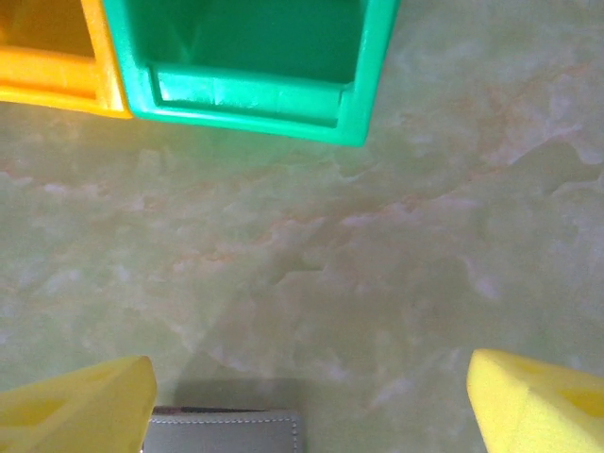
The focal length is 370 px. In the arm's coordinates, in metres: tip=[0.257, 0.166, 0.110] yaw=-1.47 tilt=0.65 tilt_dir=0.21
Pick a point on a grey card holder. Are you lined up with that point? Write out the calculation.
Grey card holder: pixel (179, 429)
Where the gripper would land if lowered vertically: (327, 338)
Error right in the image ≈ -0.076 m
Error up in the image ≈ -0.044 m
Image right, in the arm's axes = (cos(yaw), sin(yaw)) = (cos(-1.47), sin(-1.47)) = (0.101, -0.995)
Image up, in the arm's axes = (-sin(yaw), cos(yaw)) = (0.995, 0.101)
Move = error right * image right + error up * image up = -0.076 * (0.101, -0.995) + (-0.044) * (0.995, 0.101) = (-0.051, 0.071) m
New position = tip + move = (0.257, 0.166) + (-0.051, 0.071) = (0.206, 0.237) m
Length of the move = sqrt((-0.051)^2 + 0.071^2) = 0.087 m
Lined up (within 0.02 m)? 0.087 >= 0.02, so no
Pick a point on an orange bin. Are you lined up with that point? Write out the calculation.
Orange bin: pixel (58, 58)
Where the gripper would land if lowered vertically: (327, 338)
Error right in the image ≈ -0.124 m
Error up in the image ≈ 0.137 m
Image right, in the arm's axes = (cos(yaw), sin(yaw)) = (cos(-1.47), sin(-1.47)) = (0.101, -0.995)
Image up, in the arm's axes = (-sin(yaw), cos(yaw)) = (0.995, 0.101)
Move = error right * image right + error up * image up = -0.124 * (0.101, -0.995) + 0.137 * (0.995, 0.101) = (0.124, 0.137) m
New position = tip + move = (0.257, 0.166) + (0.124, 0.137) = (0.381, 0.303) m
Length of the move = sqrt(0.124^2 + 0.137^2) = 0.185 m
Lined up (within 0.02 m)? 0.185 >= 0.02, so no
